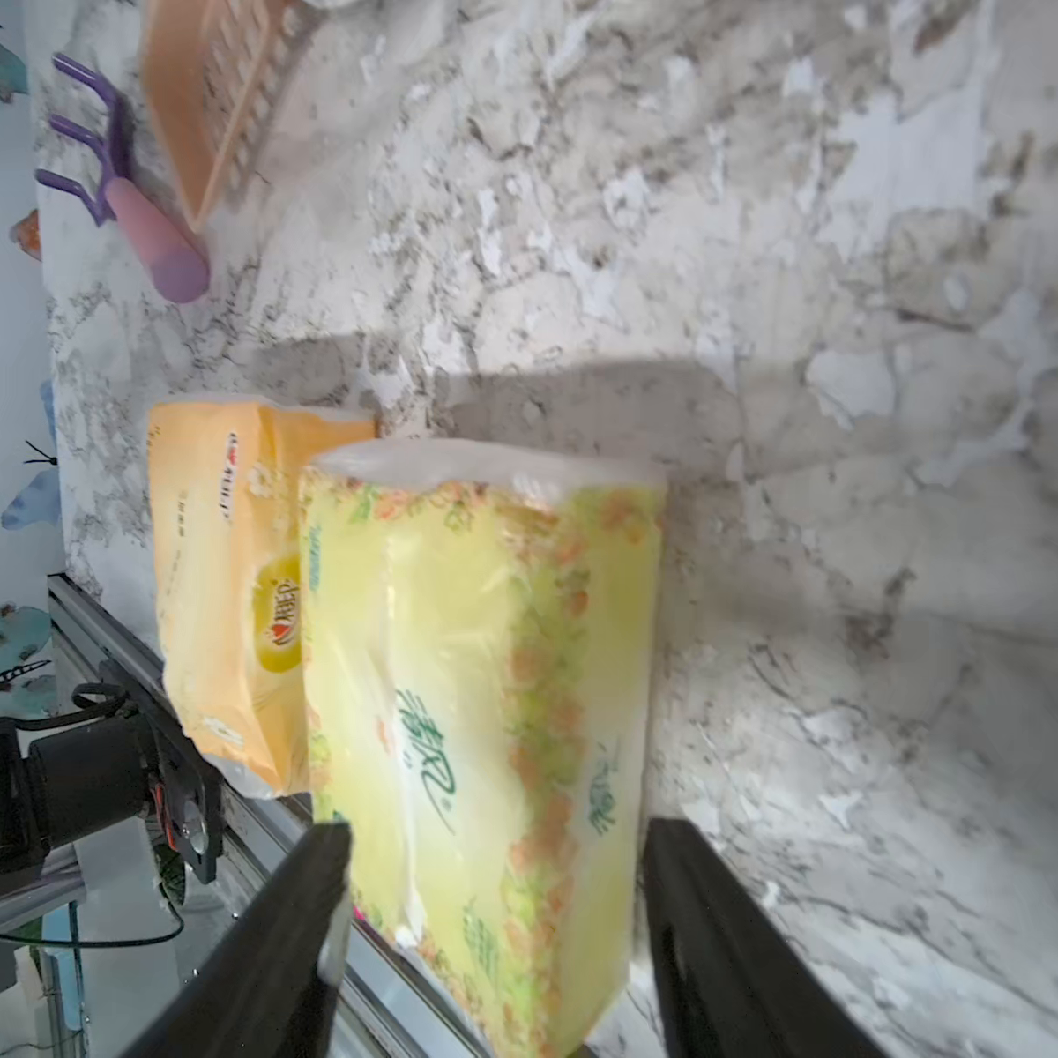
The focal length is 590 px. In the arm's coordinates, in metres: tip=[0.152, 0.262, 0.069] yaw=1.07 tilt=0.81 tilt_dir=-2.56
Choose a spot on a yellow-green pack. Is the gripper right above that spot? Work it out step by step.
Yellow-green pack: at (484, 676)
Going straight down, the gripper lands at: (577, 797)
Error right in the image ≈ -0.015 m
Error up in the image ≈ 0.021 m
Image right, in the arm's axes = (cos(yaw), sin(yaw)) = (cos(1.07), sin(1.07)) = (0.480, 0.877)
Image up, in the arm's axes = (-sin(yaw), cos(yaw)) = (-0.877, 0.480)
Move = error right × image right + error up × image up = -0.015 × (0.480, 0.877) + 0.021 × (-0.877, 0.480) = (-0.026, -0.003) m
New position = tip + move = (0.152, 0.262) + (-0.026, -0.003) = (0.126, 0.259) m
Length of the move = √((-0.026)² + (-0.003)²) = 0.026 m
Lined up (within 0.02 m)? 0.026 ≥ 0.02, so no
